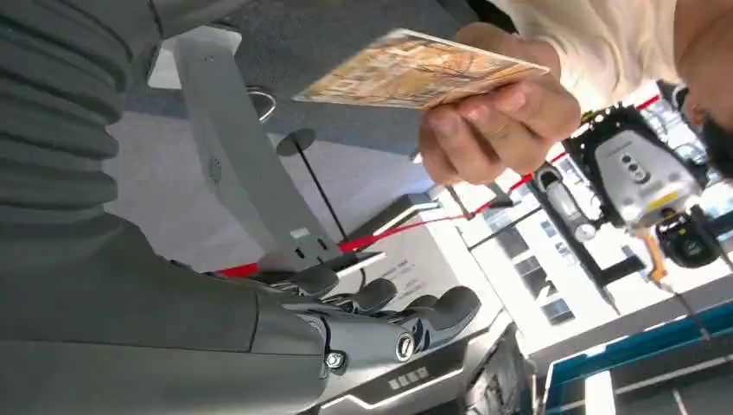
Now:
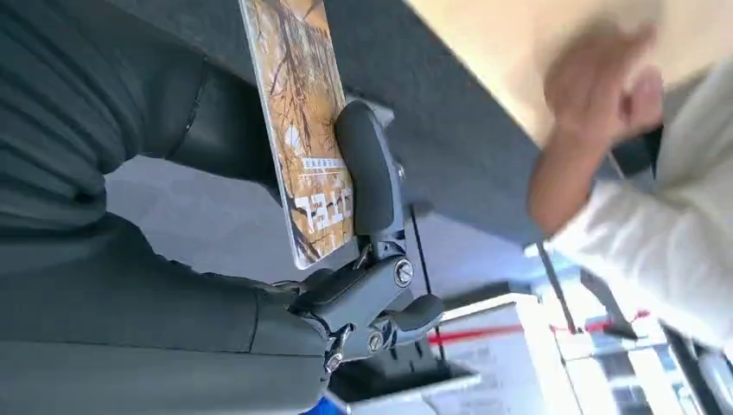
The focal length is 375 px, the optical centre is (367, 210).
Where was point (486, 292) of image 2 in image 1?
[393, 211]
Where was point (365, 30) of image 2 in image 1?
out of view
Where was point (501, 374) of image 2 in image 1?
[422, 276]
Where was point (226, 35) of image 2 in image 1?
out of view
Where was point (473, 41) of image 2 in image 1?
out of view
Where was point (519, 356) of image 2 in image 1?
[432, 256]
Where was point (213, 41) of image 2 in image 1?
out of view
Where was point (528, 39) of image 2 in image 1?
out of view
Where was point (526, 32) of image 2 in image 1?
out of view
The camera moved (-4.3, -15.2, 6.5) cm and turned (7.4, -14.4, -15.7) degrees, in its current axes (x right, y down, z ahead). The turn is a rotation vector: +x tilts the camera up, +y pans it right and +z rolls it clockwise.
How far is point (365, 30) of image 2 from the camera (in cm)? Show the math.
Match in image 1: out of view, so can't triangulate
Depth by eye ~ 116.4 cm
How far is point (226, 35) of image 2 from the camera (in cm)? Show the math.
Match in image 1: out of view, so can't triangulate
Depth by eye ~ 113.1 cm
